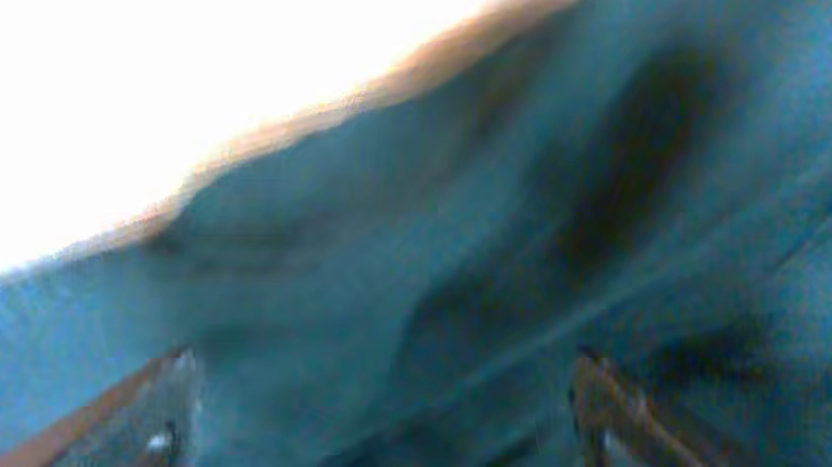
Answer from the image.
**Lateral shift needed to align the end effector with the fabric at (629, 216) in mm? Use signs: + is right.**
+87

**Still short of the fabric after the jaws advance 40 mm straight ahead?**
yes

